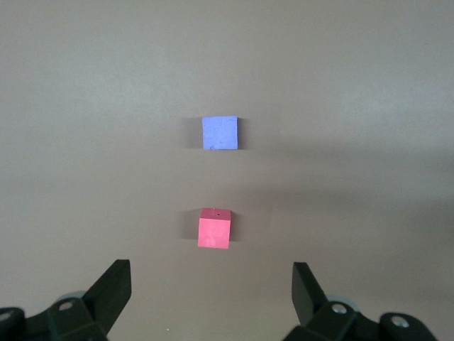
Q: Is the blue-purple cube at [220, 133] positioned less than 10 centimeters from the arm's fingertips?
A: no
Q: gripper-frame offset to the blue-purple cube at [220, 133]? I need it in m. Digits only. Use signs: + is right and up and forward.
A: (-0.005, 0.104, 0.337)
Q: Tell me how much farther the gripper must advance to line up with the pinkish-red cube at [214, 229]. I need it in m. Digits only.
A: 0.358
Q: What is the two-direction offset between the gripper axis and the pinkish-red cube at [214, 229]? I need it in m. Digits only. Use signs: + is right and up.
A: (-0.018, -0.077)
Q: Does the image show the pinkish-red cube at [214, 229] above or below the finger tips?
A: above
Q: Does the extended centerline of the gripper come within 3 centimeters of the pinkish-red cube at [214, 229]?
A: no
